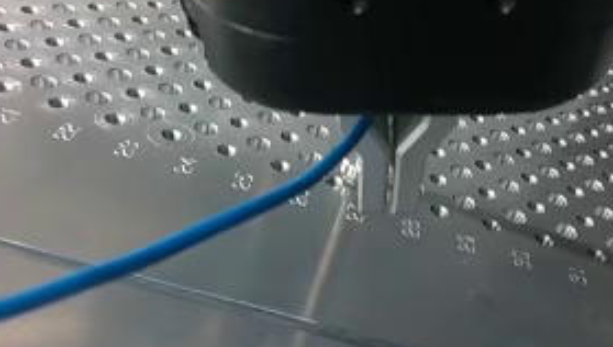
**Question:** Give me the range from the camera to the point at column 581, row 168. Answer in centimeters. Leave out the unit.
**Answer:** 29.1

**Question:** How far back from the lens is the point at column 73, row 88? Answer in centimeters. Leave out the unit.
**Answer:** 24.8

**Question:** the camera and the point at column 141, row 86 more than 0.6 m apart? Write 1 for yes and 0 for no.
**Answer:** 0

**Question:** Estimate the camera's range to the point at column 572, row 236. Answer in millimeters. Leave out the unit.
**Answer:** 249

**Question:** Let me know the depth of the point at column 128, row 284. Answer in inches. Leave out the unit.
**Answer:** 7.1

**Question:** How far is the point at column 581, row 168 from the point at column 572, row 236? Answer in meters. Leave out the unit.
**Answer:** 0.054

